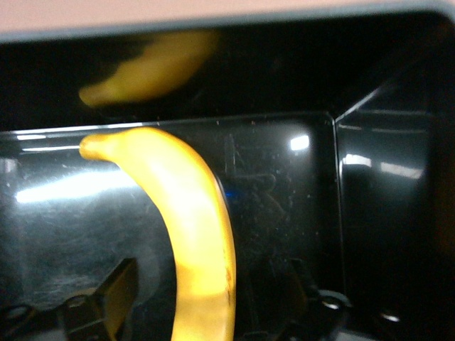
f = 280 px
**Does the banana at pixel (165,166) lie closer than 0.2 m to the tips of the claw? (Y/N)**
Y

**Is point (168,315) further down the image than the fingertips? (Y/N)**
Y

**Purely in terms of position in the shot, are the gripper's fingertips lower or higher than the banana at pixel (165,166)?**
lower

